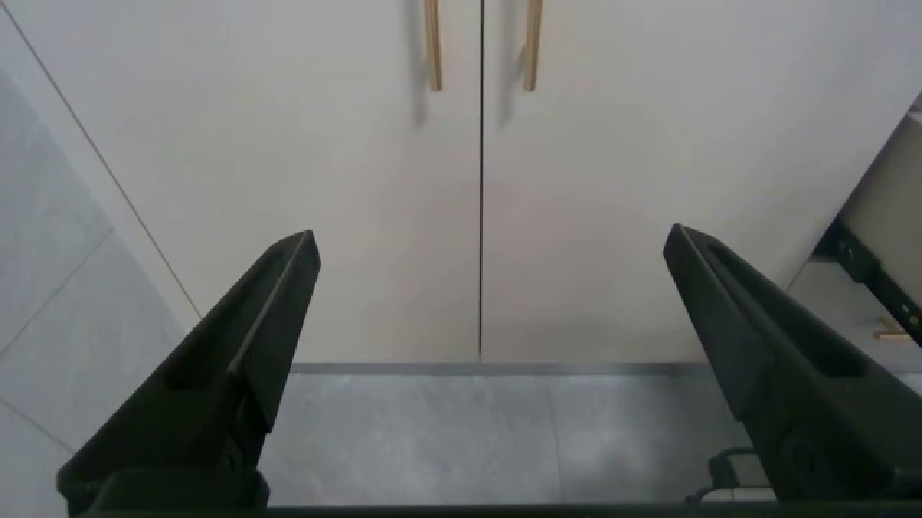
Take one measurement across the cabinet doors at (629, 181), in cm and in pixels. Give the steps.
True span ~ 36.3 cm
Edges: (484, 181), (857, 181)
Apparent span = 857 - 484 = 373 px
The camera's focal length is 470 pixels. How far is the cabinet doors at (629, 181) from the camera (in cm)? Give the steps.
Depth = focal length * true span / apparent span = 470 * 36.3 / 373 = 45.7 cm
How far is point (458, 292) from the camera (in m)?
0.563
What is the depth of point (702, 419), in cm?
74.6
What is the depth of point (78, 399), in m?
0.440
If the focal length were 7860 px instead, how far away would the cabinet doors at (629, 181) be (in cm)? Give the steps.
Depth = focal length * true span / apparent span = 7860 * 36.3 / 373 = 764.9 cm
